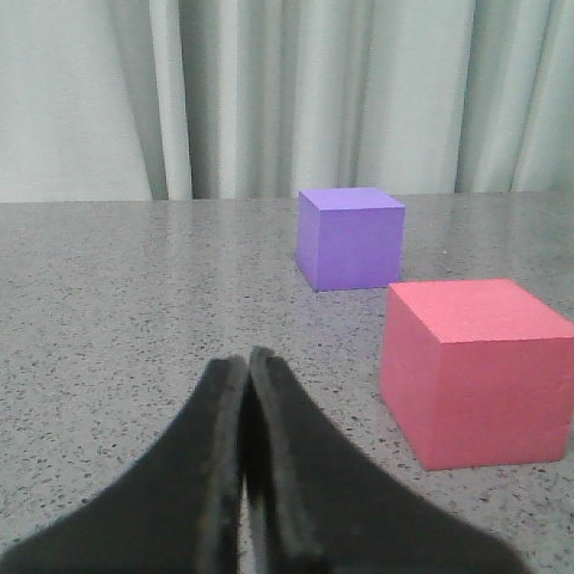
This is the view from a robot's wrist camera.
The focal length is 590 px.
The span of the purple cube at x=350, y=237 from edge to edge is 7.9cm.
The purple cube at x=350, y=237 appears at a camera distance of 40.6cm.
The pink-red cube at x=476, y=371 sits 23.2cm from the camera.
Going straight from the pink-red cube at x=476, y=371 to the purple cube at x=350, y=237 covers 18.5cm.
